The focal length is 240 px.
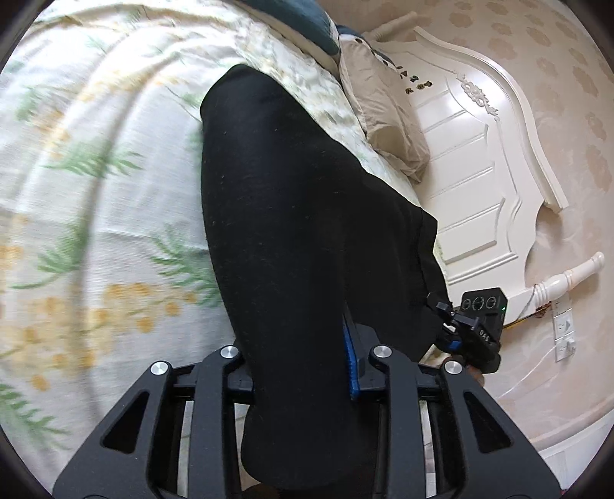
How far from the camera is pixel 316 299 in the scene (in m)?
0.097

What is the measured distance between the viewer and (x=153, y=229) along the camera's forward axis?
10.7cm

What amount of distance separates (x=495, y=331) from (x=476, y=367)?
5.2cm

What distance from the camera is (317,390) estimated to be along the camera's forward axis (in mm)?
78

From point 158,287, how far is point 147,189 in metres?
0.056

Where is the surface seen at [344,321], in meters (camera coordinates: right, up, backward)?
(0.017, -0.033, -0.102)

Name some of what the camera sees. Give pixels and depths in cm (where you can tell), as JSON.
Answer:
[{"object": "beige pillow", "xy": [384, 115], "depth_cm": 52.1}, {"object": "white carved headboard", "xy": [480, 161], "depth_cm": 61.6}, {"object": "floral bedspread", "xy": [96, 200]}]

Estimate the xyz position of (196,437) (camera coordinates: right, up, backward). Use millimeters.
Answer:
(-28, -48, -41)

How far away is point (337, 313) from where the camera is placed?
0.327 feet

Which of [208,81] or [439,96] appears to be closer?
[208,81]

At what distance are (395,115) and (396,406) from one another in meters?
0.675

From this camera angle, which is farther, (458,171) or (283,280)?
(458,171)

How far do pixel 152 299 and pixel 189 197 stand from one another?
6.6 cm

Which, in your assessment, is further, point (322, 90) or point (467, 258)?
point (467, 258)

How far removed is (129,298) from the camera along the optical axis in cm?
8.7

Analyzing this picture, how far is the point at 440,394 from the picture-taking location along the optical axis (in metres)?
0.063

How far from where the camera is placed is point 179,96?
0.144 meters

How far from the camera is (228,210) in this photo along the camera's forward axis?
0.109 metres
